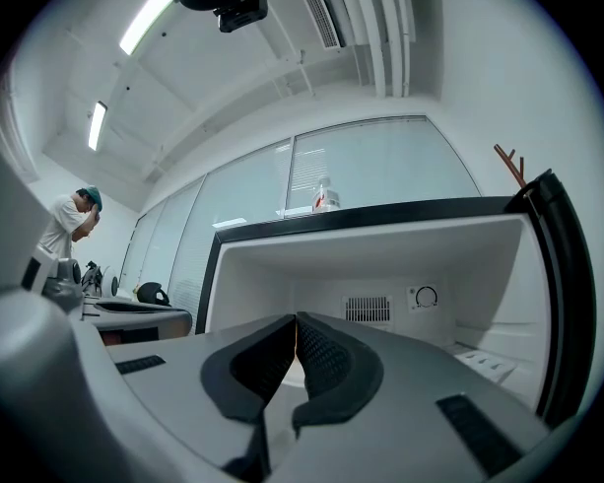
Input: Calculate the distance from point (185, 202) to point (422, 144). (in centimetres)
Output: 214.3 cm or so.
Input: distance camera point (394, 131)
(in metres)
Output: 0.741 m or so.
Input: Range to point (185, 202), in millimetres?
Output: About 1379 mm.
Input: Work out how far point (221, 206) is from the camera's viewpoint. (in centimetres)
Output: Roughly 105.9 cm.
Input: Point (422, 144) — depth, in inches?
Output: I'd estimate 25.3 in.
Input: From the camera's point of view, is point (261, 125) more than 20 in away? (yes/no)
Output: Yes.
